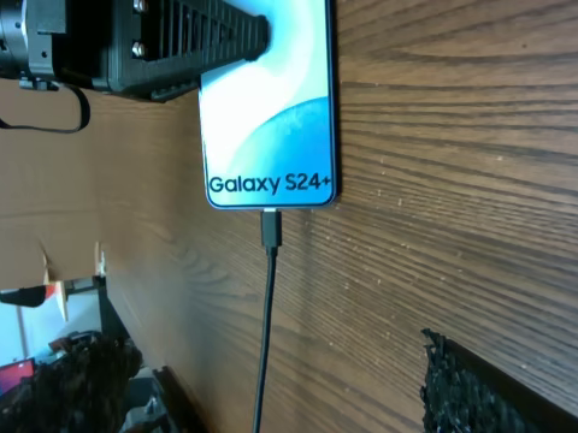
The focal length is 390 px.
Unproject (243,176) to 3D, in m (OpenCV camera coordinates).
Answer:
(-0.026, -0.023, 0.224)

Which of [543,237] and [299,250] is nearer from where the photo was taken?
[543,237]

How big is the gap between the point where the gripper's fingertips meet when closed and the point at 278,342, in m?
0.195

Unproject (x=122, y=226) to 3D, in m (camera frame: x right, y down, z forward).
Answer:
(-0.276, 0.017, 0.641)

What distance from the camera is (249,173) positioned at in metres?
0.223

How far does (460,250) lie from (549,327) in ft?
0.131

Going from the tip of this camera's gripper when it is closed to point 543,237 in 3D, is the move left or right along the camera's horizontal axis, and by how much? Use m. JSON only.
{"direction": "right", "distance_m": 0.090}

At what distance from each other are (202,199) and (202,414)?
0.243m

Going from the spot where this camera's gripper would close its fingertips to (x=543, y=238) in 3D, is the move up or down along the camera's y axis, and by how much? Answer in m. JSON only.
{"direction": "up", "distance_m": 0.027}

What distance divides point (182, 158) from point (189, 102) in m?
0.058

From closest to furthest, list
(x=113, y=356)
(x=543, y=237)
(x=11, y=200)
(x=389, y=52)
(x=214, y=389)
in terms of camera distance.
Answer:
(x=113, y=356), (x=543, y=237), (x=389, y=52), (x=214, y=389), (x=11, y=200)

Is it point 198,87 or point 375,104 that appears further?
point 198,87

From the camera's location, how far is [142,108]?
1.571 ft

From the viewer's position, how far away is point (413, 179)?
175 millimetres

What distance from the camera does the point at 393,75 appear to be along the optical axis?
0.580 ft

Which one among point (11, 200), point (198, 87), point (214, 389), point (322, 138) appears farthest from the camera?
point (11, 200)

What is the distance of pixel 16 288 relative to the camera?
2.417ft

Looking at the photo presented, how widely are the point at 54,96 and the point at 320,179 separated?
2.408 ft

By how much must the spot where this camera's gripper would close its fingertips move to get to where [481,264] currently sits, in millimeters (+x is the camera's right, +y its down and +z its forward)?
(77, -16, 59)

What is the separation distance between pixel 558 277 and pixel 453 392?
0.077 m

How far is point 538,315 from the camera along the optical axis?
0.458 ft

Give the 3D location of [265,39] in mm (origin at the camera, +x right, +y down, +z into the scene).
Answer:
(-13, -95, 208)

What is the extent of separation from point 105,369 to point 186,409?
1.416 feet

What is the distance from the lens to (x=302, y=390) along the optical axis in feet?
0.869

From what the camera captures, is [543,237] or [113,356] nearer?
[113,356]

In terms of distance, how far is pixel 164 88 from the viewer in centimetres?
22.2

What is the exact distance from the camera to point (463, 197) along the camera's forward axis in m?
0.157
